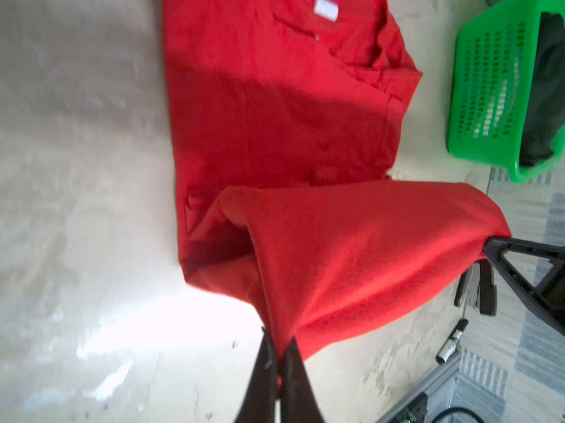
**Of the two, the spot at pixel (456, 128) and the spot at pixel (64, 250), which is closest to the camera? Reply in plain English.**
The nearer one is the spot at pixel (64, 250).

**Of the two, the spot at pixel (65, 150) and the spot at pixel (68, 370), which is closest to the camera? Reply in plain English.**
The nearer one is the spot at pixel (65, 150).

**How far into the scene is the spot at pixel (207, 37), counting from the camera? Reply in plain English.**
Its depth is about 0.162 meters.

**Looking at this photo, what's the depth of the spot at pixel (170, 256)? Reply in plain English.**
Its depth is about 0.180 meters.

